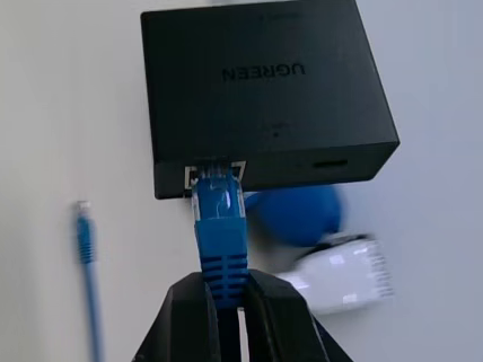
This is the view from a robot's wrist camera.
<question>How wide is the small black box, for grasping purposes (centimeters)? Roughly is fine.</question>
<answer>6 centimeters</answer>
